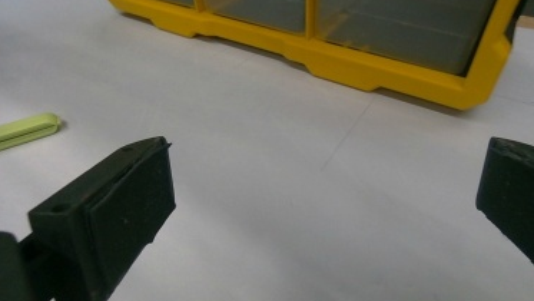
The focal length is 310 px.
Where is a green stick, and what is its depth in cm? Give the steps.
Pixel: (25, 131)
Edge pixels: (24, 119), (30, 141)
Size in pixels = √((30 − 24)² + (141 − 119)²) = 23 px
Real size ≈ 1.5 cm
Depth = focal length × real size / size in pixels = 310 × 1.5 / 23 = 20.2 cm
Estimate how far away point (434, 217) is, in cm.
16.0
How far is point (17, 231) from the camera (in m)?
0.153
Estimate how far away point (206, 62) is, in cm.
27.9
